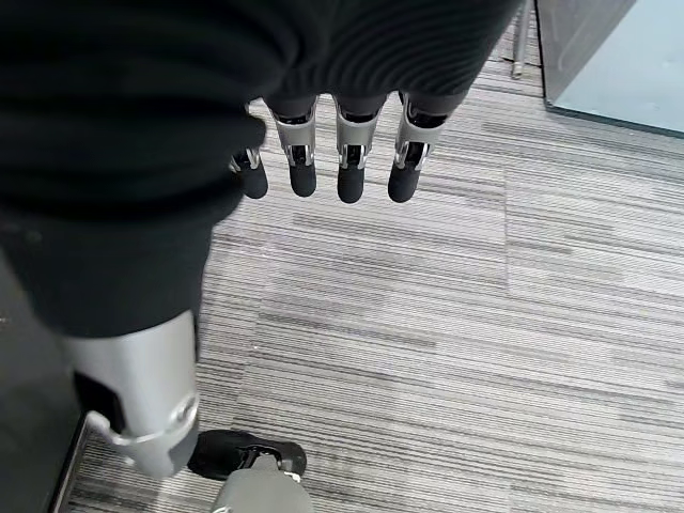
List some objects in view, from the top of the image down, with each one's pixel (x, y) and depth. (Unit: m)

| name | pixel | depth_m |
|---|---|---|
| metal leg | [521, 41] | 0.827 |
| grey metal cabinet | [619, 60] | 0.631 |

